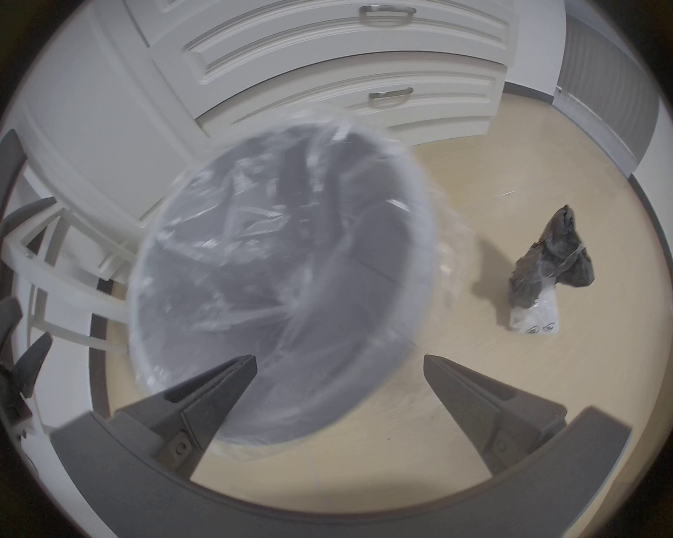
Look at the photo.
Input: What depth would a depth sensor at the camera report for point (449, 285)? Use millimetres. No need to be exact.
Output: 282 millimetres
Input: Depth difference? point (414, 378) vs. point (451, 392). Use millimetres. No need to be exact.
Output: 175 millimetres
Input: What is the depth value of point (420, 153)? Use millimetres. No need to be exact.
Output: 426 millimetres
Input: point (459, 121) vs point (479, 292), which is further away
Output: point (459, 121)
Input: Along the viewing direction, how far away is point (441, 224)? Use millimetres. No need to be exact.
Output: 329 millimetres
